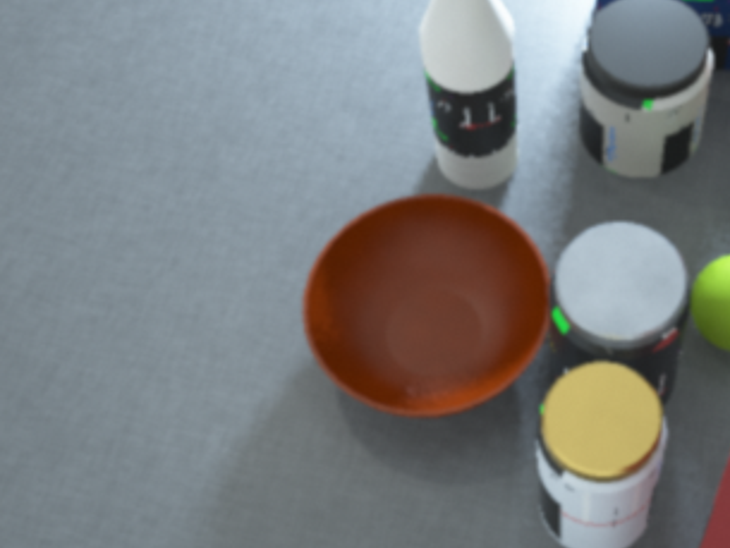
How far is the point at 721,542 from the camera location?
22.64 inches

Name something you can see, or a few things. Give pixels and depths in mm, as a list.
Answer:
- bowl [427,305]: 846 mm
- jar [599,458]: 633 mm

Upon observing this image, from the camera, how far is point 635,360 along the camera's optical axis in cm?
69.1

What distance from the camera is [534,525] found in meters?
0.77

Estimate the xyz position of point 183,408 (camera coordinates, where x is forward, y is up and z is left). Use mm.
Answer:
(839, -88, 117)

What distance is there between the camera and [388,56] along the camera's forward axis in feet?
3.15

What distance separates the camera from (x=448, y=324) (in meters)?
0.84

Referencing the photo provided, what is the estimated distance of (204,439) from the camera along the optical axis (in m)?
0.83

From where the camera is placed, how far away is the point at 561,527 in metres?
0.72

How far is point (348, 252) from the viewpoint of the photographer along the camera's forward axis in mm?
837
